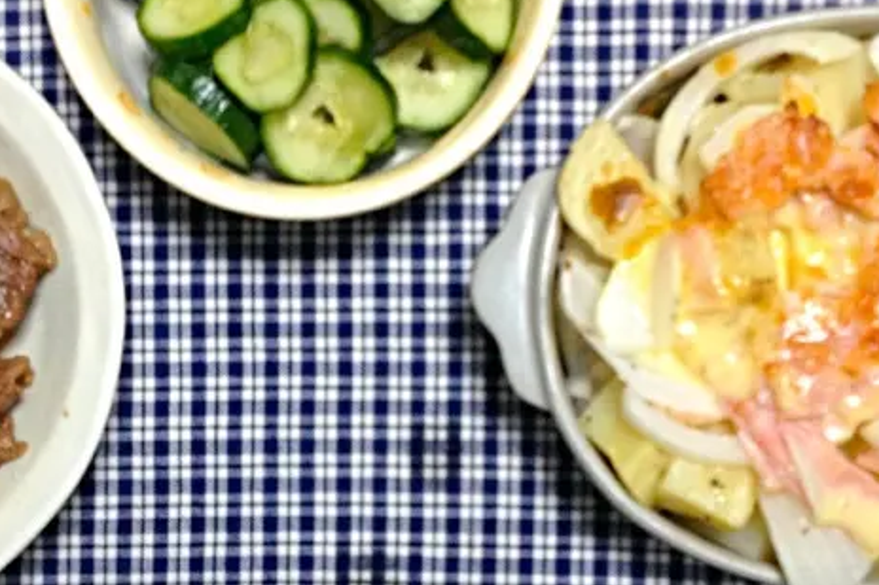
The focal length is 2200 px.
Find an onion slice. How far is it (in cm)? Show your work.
Position in the image: (720, 76)
Endpoints: (652, 152), (834, 31)
Apparent size = √((834 - 652)² + (152 - 31)²) = 219 px
Physical size ≈ 5.2 cm
Distance from the camera = focal length × physical size / apparent size = 2200 × 5.2 / 219 = 52.2 cm
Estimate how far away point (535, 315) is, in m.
0.528
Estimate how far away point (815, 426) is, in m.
0.516
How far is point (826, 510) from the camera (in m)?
0.516
